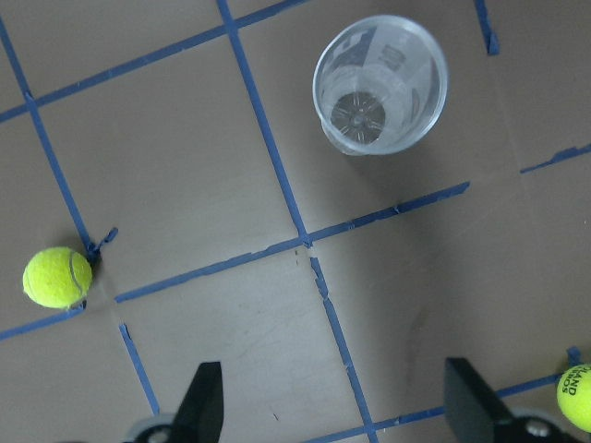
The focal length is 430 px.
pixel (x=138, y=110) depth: 463 mm
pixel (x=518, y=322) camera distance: 469 mm
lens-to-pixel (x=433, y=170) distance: 451 mm
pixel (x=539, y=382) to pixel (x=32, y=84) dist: 653 mm
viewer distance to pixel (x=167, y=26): 447 mm
